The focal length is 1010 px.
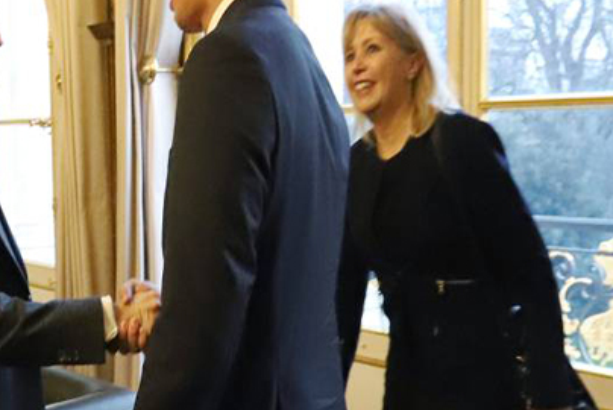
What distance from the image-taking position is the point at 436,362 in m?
1.95

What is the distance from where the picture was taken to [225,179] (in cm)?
124

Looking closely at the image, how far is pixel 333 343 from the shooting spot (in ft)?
4.74

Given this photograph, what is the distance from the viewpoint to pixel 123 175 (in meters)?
3.48

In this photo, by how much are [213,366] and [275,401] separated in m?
0.12

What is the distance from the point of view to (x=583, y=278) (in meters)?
2.56

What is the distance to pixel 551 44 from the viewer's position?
8.51ft

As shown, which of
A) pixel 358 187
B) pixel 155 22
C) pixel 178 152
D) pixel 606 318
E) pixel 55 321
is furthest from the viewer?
pixel 155 22

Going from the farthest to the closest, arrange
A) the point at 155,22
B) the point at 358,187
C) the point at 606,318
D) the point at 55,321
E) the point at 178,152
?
1. the point at 155,22
2. the point at 606,318
3. the point at 358,187
4. the point at 55,321
5. the point at 178,152

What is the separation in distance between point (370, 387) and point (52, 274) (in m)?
1.98

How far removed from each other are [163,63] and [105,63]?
1.46ft

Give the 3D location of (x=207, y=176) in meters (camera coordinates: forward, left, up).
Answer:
(1.24, 0.12, 0.03)

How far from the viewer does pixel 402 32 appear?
6.92 feet

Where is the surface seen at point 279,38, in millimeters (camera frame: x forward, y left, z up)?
(1339, 35, 218)

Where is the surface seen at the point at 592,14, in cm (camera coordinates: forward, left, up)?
(252, -68, 46)

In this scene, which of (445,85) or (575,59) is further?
(575,59)

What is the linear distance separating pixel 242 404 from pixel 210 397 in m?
0.08

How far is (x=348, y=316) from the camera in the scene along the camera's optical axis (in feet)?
7.03

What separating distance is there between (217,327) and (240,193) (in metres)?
0.17

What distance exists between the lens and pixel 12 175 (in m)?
4.76

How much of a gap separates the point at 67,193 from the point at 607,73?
6.91 ft

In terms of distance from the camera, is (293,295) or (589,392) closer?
(293,295)

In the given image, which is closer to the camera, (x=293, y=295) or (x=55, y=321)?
(x=293, y=295)
